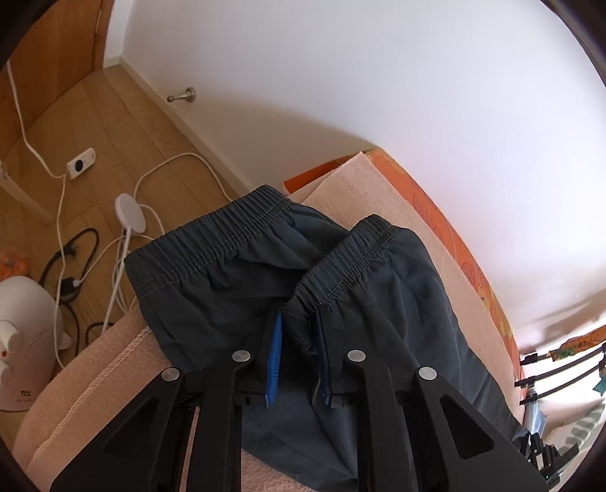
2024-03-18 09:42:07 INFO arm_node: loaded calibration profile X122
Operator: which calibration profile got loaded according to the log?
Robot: X122
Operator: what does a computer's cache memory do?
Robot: it keeps frequently used data close to the processor so it can be reached faster.
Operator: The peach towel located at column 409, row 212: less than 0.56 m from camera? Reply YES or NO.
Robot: YES.
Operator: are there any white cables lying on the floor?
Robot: yes, there are
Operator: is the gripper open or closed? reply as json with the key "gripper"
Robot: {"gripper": "open"}
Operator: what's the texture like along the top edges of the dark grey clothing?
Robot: gathered and ribbed, like elastic
